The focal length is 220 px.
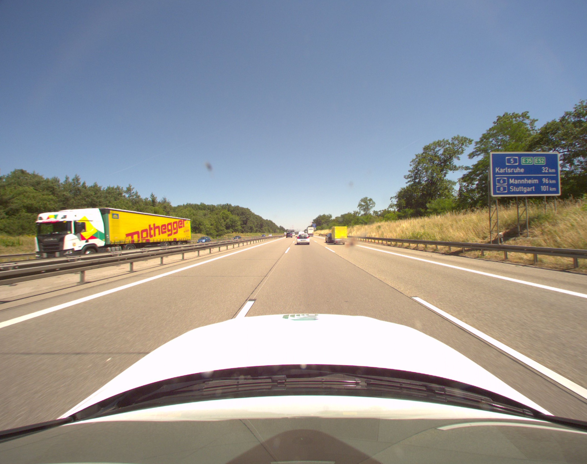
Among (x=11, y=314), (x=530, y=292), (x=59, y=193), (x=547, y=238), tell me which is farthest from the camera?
(x=59, y=193)

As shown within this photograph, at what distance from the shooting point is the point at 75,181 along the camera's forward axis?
5024 cm

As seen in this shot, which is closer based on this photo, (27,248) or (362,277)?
(362,277)

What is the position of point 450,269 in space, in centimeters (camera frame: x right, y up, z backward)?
(613, -152, -878)

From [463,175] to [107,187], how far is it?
78.3 metres

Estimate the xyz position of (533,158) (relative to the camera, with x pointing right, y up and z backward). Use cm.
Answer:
(1378, 418, -1281)

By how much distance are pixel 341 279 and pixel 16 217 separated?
55.3m

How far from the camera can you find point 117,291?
6020 mm

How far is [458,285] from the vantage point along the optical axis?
241 inches

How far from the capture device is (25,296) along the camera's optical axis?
571 centimetres

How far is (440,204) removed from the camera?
123 feet

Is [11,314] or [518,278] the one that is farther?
[518,278]

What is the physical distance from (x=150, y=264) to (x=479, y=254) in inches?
709

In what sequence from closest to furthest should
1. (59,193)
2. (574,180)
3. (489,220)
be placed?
(489,220) → (574,180) → (59,193)

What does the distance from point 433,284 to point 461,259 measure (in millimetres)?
7199

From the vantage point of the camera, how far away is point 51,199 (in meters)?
40.0

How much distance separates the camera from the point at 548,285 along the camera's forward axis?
19.7 ft

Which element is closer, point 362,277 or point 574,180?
point 362,277

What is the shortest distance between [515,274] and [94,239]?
962 inches

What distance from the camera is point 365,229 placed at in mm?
45079

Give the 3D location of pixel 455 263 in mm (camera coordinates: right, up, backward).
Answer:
(7405, -1525, -10324)

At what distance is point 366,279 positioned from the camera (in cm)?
708

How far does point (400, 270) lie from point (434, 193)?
4425 centimetres
